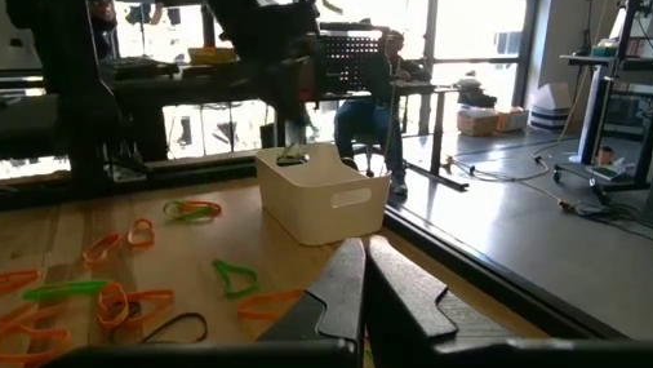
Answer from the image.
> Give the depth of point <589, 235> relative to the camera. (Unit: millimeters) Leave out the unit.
2477
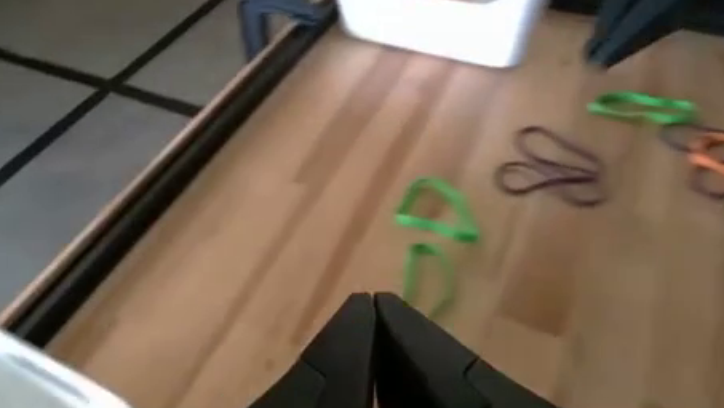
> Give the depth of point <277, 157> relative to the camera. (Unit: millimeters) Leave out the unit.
405
